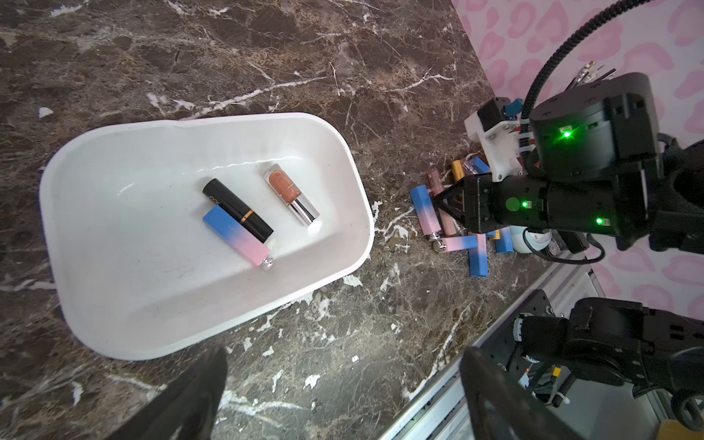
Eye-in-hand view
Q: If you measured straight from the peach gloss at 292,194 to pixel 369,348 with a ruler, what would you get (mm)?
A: Roughly 197 millimetres.
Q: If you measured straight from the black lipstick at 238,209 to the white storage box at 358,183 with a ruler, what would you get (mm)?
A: Roughly 129 millimetres.
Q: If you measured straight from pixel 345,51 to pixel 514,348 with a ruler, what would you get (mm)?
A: Roughly 525 millimetres.
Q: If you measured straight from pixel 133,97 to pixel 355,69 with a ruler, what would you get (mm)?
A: Roughly 300 millimetres.
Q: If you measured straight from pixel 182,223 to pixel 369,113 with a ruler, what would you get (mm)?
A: Roughly 298 millimetres.
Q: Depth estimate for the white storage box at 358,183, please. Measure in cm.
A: Roughly 26.9 centimetres.
